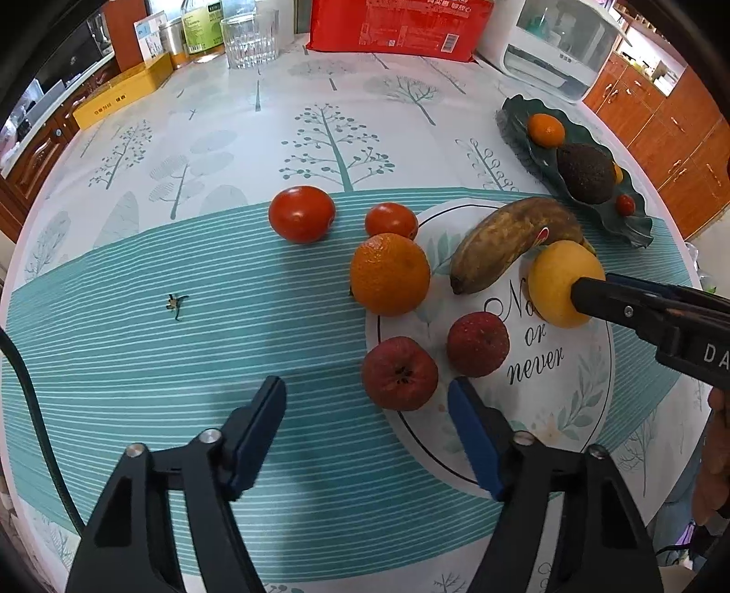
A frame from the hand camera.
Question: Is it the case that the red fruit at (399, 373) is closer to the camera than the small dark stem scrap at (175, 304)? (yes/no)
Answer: Yes

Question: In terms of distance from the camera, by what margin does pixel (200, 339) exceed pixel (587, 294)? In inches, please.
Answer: 0.9 inches

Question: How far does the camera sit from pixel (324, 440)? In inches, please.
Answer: 4.9 inches

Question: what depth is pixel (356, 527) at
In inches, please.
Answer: 4.3 inches

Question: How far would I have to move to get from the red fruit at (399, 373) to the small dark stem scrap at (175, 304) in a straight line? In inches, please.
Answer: 5.1 inches

